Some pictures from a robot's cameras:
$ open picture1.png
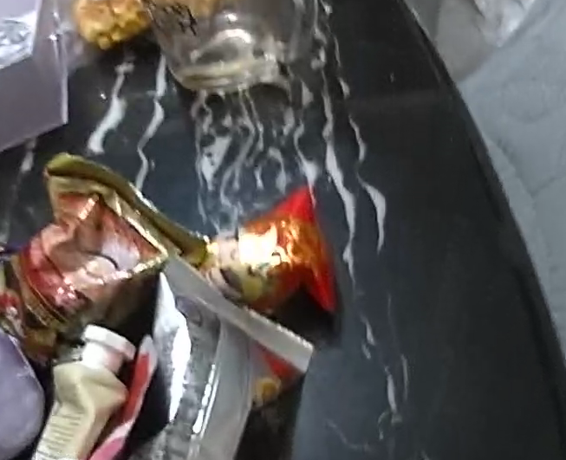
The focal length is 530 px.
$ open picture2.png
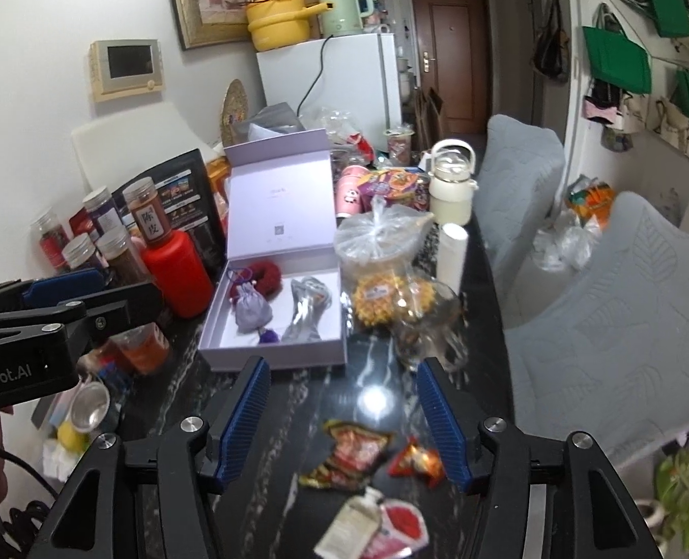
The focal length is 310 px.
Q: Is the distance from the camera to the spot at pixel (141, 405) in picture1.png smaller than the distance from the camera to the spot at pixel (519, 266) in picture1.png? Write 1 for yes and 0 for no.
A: 1
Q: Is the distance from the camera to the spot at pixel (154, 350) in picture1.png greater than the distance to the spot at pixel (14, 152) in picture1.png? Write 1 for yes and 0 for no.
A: 0
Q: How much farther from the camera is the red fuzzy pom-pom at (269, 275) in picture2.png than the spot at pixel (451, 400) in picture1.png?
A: 36.7 centimeters
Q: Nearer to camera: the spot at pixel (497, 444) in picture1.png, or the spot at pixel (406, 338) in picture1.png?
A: the spot at pixel (497, 444) in picture1.png
